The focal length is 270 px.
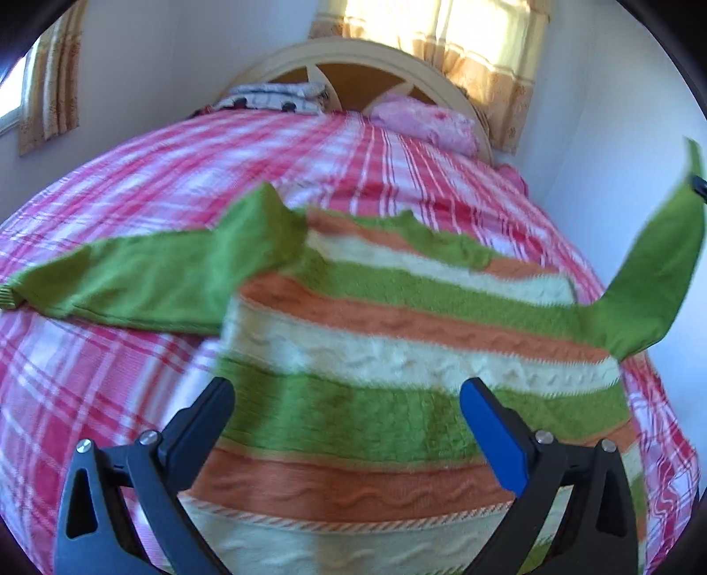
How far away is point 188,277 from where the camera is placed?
0.206m

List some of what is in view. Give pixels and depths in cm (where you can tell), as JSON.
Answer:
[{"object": "patterned pillow", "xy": [273, 96], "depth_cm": 109.7}, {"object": "pink pillow", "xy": [424, 123], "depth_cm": 106.5}, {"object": "white wall", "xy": [618, 147]}, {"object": "arched headboard", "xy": [353, 57]}, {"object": "knit sweater", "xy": [397, 354], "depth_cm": 17.7}]

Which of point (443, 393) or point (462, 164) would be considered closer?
point (443, 393)

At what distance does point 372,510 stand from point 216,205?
35.0 centimetres

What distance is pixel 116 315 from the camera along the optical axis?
15.8cm

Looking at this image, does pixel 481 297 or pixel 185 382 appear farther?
pixel 481 297

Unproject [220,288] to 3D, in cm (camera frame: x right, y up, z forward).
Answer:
(-9.4, 1.0, 18.8)

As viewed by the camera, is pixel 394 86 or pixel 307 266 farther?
pixel 394 86

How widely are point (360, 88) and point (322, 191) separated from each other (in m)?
1.449

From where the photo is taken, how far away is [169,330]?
16.7cm

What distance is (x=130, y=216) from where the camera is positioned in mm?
259

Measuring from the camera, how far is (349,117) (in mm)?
1215

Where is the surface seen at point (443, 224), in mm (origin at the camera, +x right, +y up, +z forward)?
(153, 121, 391)

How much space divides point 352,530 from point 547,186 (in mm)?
2354

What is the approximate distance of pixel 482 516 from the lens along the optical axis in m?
0.101

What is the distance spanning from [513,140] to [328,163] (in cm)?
164.0

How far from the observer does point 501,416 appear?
0.246ft

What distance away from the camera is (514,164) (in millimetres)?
1464
